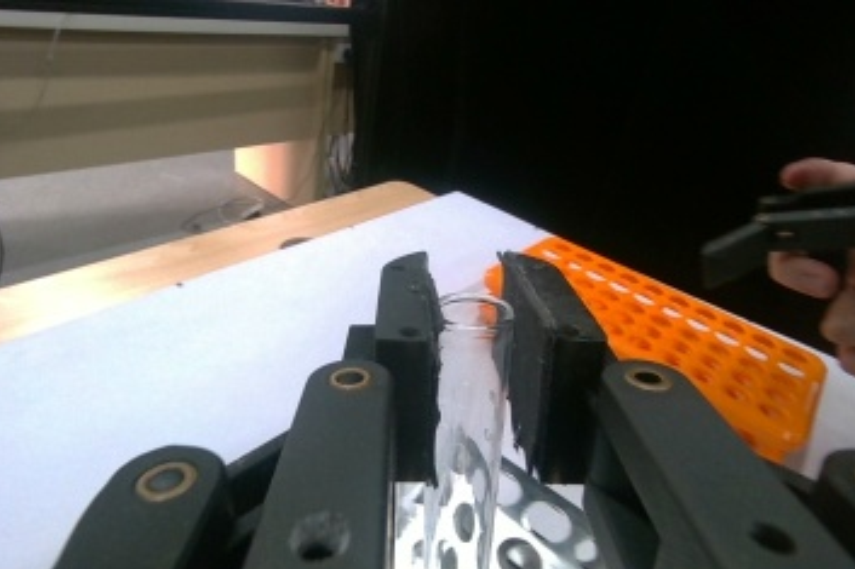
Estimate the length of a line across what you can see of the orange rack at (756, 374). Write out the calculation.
Physical size ≈ 25.3 cm
Edge pixels: (548, 238), (813, 422)
Size in pixels = √((813 - 548)² + (422 - 238)²) = 323 px
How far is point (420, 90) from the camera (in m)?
1.440
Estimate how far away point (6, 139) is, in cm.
126.4
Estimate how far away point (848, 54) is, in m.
0.820
